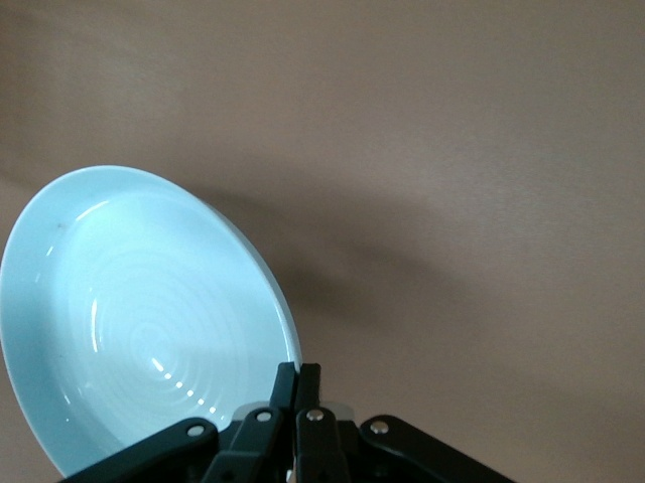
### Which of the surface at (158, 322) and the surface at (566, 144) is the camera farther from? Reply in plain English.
I think the surface at (566, 144).

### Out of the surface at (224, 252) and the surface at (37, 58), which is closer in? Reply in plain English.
It's the surface at (224, 252).

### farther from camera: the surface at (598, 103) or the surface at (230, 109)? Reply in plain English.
That would be the surface at (230, 109).

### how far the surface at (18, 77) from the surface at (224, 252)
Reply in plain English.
Approximately 11.5 in.

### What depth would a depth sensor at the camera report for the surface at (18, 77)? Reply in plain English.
Roughly 12.7 in from the viewpoint.

